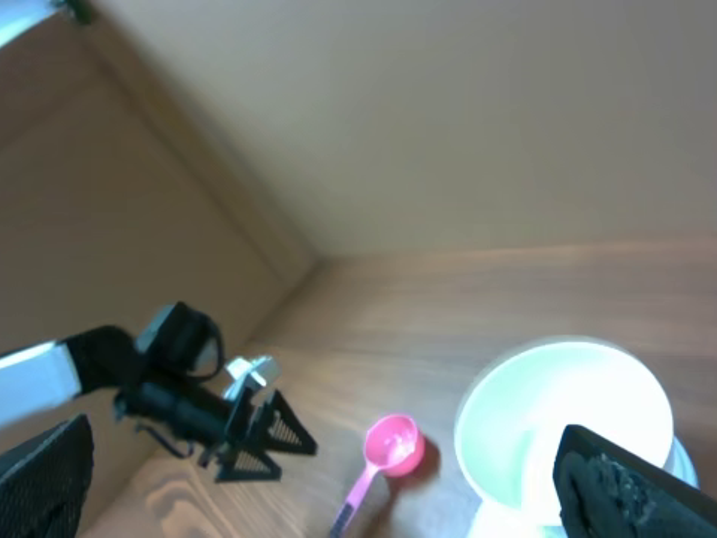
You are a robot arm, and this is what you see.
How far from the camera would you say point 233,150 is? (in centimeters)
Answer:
103.9cm
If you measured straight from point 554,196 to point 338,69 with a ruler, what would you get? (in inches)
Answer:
14.2in
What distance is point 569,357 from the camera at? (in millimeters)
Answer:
455mm
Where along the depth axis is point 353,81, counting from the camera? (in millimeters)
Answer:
720mm
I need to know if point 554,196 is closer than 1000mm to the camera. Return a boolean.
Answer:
True
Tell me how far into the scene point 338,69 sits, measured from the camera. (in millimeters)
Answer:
719mm
